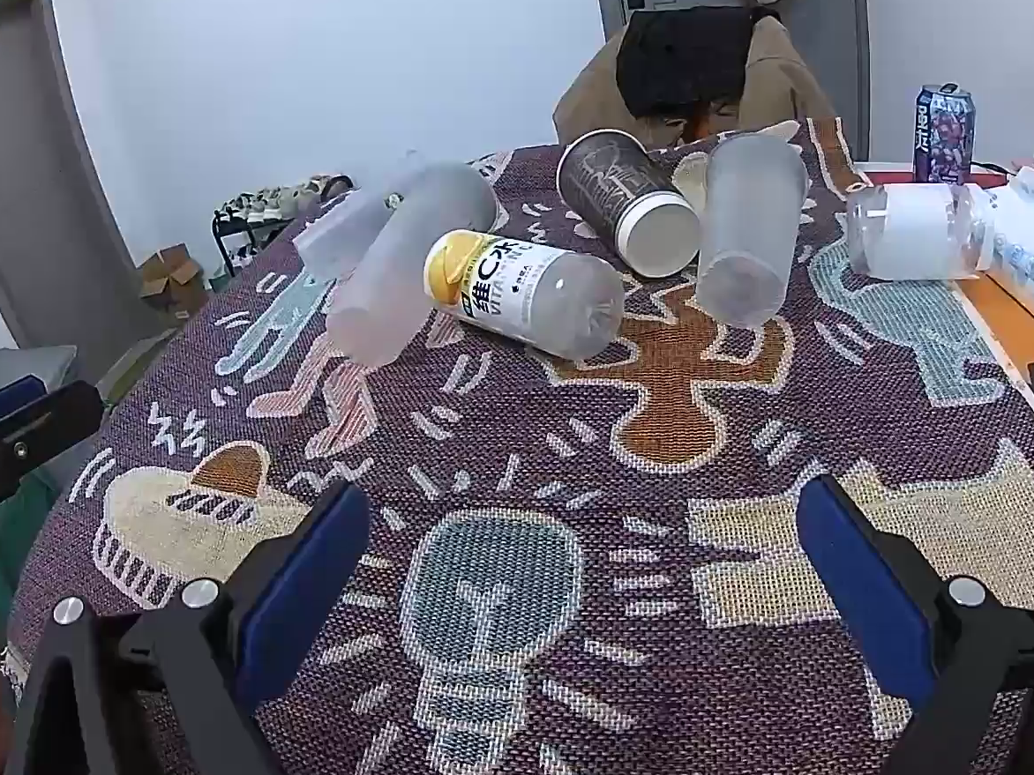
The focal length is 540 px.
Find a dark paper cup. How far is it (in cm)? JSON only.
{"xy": [607, 180], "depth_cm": 40.2}
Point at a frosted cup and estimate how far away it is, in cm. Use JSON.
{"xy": [759, 180], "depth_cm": 36.4}
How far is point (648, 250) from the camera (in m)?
0.38
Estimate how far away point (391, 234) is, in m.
0.40
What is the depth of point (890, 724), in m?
0.13
